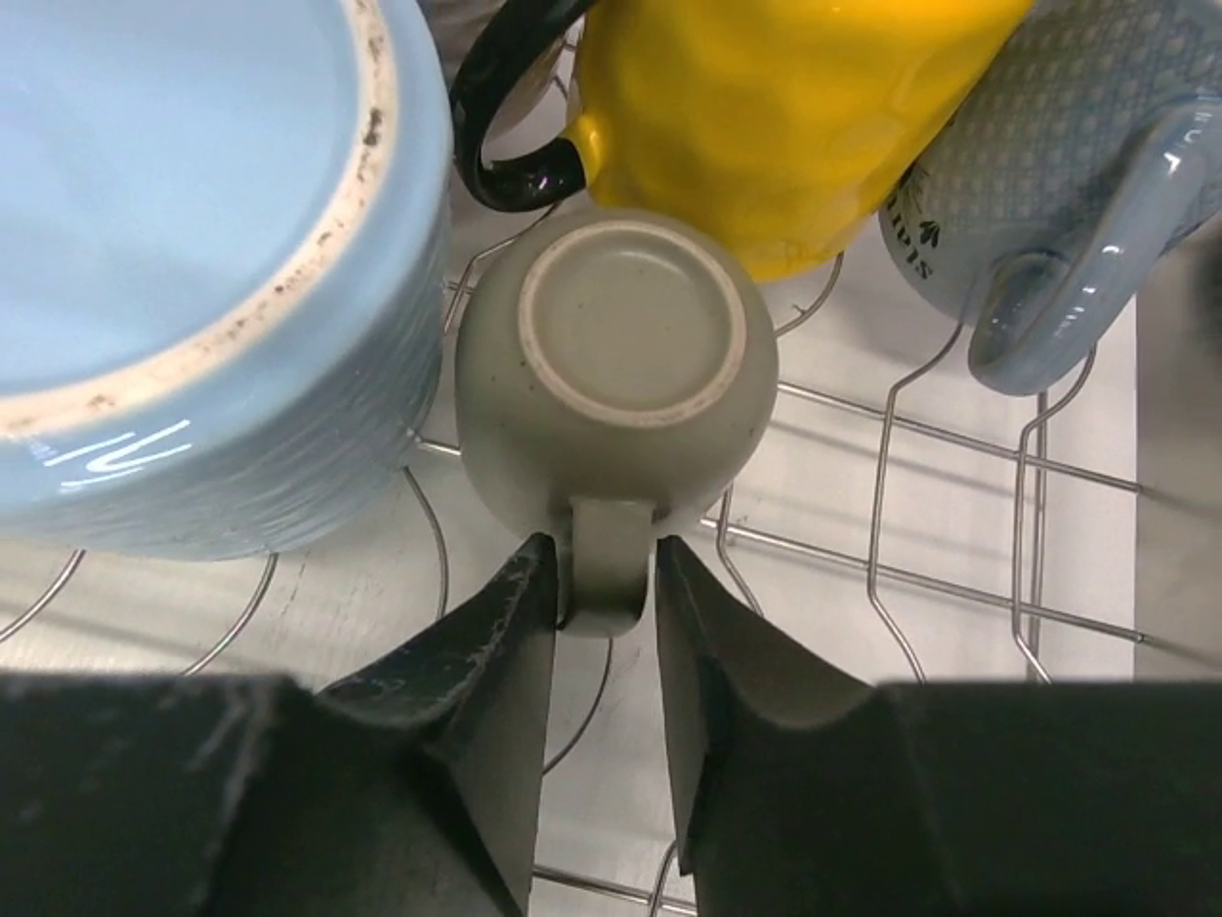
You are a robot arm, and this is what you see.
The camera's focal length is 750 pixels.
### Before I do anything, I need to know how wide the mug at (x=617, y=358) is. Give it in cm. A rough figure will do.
6

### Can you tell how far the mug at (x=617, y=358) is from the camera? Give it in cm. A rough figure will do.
13

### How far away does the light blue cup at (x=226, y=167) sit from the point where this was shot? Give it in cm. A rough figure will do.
9

